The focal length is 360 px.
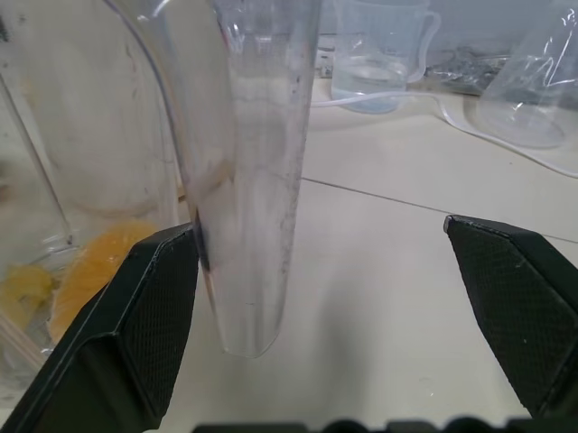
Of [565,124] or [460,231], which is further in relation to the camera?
[565,124]

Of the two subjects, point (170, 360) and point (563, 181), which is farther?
point (563, 181)

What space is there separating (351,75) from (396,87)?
5.0 cm

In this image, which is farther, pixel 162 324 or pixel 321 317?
pixel 321 317

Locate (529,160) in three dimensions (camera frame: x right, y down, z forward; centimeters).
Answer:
(25.3, -5.8, 36.3)

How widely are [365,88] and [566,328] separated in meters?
0.373

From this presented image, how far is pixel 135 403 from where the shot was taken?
0.063 meters

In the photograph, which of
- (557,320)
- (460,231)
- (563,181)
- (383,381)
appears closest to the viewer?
(557,320)

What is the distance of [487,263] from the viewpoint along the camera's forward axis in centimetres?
8.1

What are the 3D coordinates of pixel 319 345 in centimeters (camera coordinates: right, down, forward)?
(1.9, 7.0, 19.1)

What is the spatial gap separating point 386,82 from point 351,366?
312mm

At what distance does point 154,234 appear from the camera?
85 mm

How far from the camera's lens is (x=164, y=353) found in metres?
0.070

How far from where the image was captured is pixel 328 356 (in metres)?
0.186

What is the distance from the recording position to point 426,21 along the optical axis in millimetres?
367

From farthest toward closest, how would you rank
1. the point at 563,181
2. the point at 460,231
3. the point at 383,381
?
the point at 563,181 → the point at 383,381 → the point at 460,231

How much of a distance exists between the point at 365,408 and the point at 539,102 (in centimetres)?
34.0

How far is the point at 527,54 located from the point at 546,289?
0.359m

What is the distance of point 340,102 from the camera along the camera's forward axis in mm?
397

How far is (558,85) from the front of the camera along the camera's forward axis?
1.082ft

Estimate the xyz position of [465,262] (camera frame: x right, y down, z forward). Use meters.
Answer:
(0.047, 0.012, 0.092)

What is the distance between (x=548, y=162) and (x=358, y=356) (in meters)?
0.314

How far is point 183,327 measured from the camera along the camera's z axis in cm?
8.0
